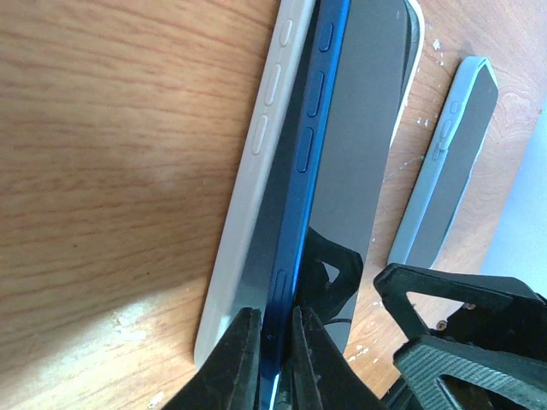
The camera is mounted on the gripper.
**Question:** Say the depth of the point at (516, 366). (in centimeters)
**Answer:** 11.4 cm or so.

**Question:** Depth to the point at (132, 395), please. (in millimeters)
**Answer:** About 101 mm from the camera.

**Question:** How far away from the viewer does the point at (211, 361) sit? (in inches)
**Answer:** Somewhere near 2.5 in.

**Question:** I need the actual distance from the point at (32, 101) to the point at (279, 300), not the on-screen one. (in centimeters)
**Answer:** Close to 7.0 cm.

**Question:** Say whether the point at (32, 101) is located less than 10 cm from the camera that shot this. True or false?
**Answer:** True.

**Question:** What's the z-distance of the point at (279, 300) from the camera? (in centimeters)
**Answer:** About 9.0 cm from the camera.

